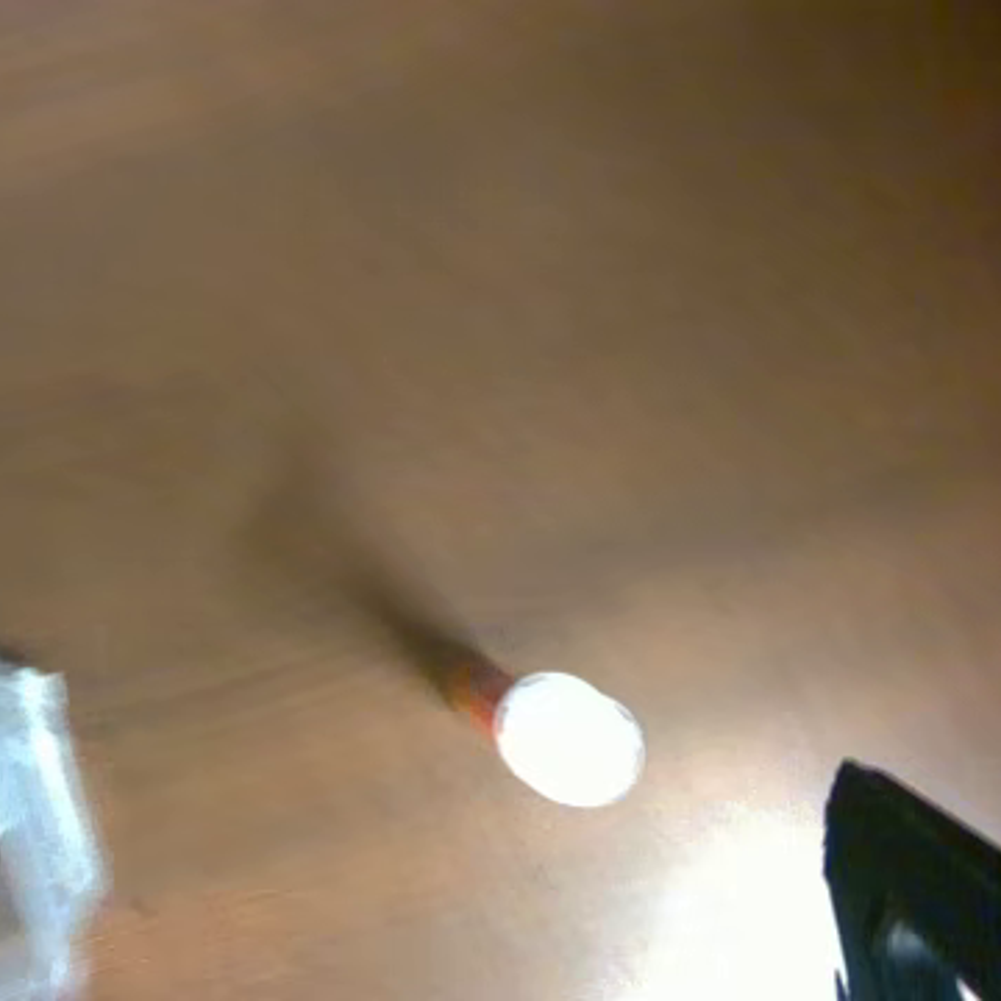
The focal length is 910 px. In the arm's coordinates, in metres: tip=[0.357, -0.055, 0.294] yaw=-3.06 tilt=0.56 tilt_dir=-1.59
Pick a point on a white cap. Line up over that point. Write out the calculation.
White cap: pixel (563, 727)
Spot straight below the gripper: (332, 662)
Gap right in the picture: about 0.066 m
Gap up in the picture: about -0.010 m
Picture right, in the arm's axes = (cos(yaw), sin(yaw)) = (cos(-3.06), sin(-3.06)) = (-0.997, -0.082)
Picture up, in the arm's axes = (-sin(yaw), cos(yaw)) = (0.082, -0.997)
Move = gap right * picture right + gap up * picture up = 0.066 * (-0.997, -0.082) + (-0.010) * (0.082, -0.997) = (-0.067, 0.005) m
New position = tip + move = (0.357, -0.055) + (-0.067, 0.005) = (0.290, -0.050) m
Length of the move = sqrt((-0.067)^2 + 0.005^2) = 0.067 m
Lined up before moving (within 0.02 m)? 0.067 >= 0.02, so no
